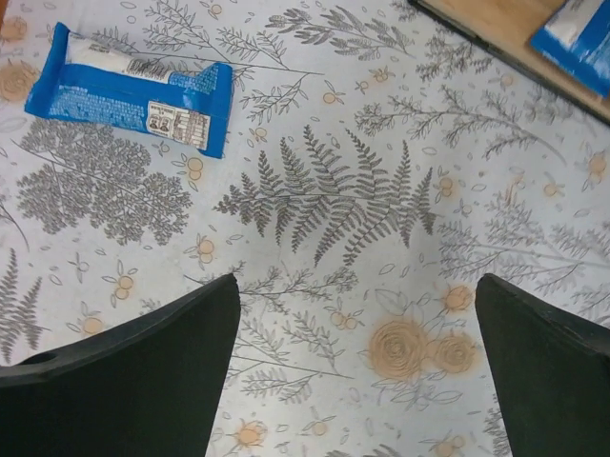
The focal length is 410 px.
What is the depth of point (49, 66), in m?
0.276
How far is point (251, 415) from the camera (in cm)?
28.4
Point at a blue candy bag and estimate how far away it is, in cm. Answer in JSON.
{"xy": [98, 86], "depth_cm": 27.2}
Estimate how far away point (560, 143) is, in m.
0.308
